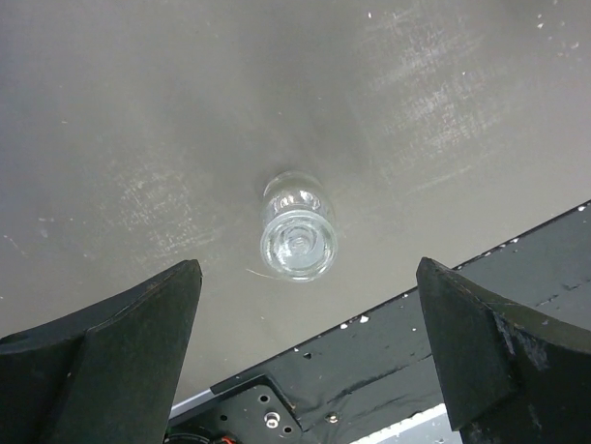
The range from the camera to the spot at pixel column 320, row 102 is 25.0 centimetres.
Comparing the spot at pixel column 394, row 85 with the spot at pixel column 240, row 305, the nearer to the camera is the spot at pixel column 394, row 85.
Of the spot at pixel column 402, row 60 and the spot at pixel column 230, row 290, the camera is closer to the spot at pixel column 402, row 60.
